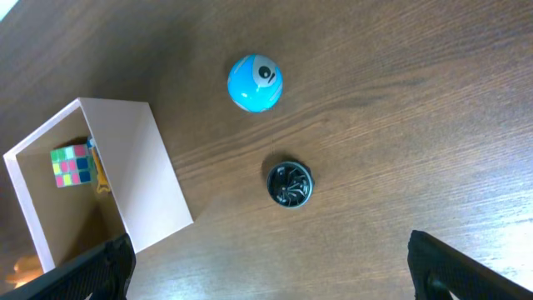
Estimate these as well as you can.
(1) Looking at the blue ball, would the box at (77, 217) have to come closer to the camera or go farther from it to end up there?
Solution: Closer.
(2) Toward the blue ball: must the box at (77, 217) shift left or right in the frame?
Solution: Right.
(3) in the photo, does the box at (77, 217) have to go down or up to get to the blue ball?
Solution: Up.
